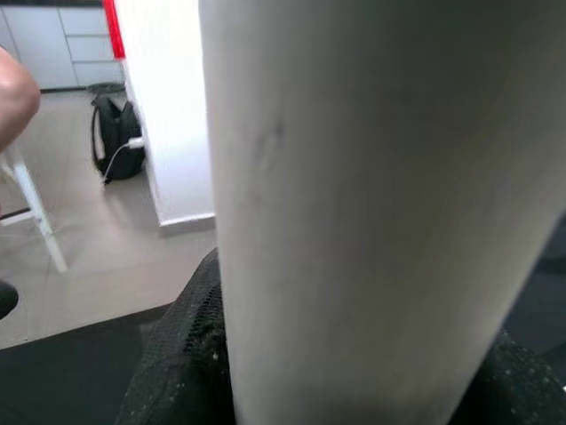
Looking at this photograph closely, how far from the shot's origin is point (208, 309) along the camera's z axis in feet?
0.210

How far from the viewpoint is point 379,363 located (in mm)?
61

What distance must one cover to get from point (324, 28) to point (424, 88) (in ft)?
0.043

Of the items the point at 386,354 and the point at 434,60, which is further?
the point at 386,354

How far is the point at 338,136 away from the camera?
0.044m

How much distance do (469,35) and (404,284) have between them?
33 millimetres

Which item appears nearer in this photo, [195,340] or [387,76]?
[387,76]

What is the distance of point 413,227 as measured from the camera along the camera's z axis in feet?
0.158

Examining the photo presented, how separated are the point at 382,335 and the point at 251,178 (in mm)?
33

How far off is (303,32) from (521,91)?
0.085 feet

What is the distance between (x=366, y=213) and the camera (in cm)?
4.8

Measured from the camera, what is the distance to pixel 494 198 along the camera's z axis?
0.047 m

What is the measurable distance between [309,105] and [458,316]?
0.041m

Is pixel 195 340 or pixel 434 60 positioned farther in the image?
pixel 195 340

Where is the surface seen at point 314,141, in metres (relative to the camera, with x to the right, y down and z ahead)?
(0.004, -0.009, 0.045)

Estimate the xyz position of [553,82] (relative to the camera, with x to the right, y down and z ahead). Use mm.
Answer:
(31, -15, 41)

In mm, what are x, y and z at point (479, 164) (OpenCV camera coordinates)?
(25, -6, 44)

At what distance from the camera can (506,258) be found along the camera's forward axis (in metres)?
0.053

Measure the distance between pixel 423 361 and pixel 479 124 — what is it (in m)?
0.041

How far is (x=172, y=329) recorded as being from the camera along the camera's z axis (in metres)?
0.062

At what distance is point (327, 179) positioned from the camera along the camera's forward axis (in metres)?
0.046
